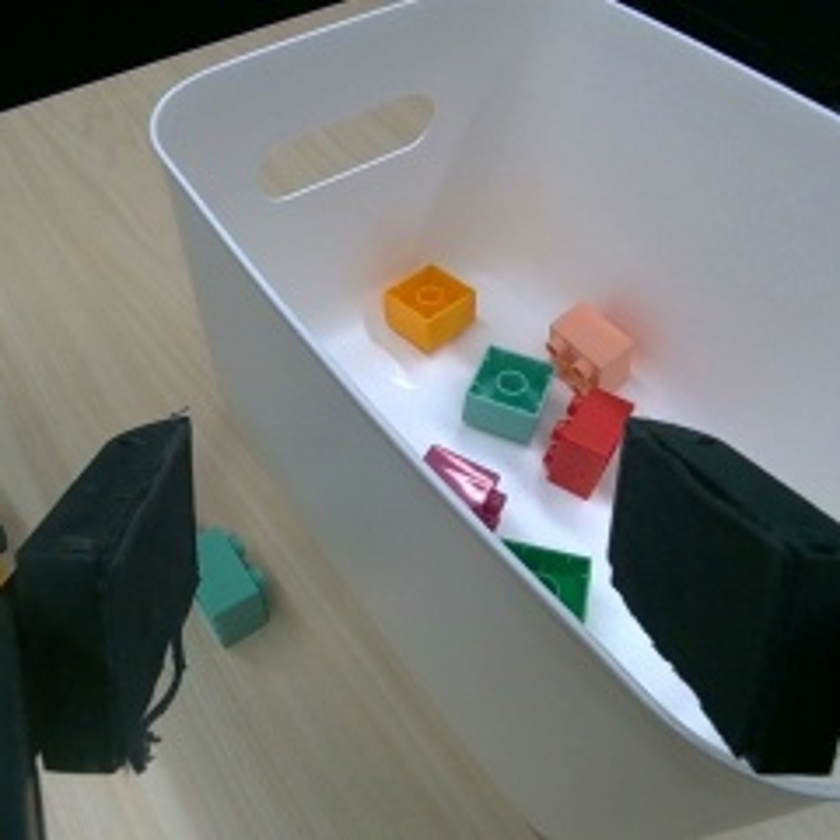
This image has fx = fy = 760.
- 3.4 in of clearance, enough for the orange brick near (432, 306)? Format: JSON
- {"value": true}
